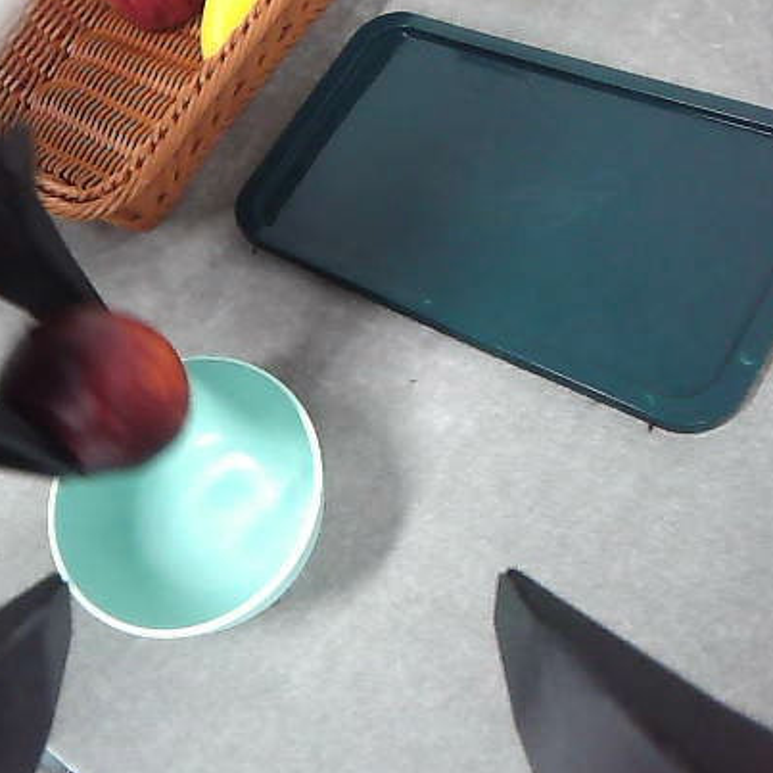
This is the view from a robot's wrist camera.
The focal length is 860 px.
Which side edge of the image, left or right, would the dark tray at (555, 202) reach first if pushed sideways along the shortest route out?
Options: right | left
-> right
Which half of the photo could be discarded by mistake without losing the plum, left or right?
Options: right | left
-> right
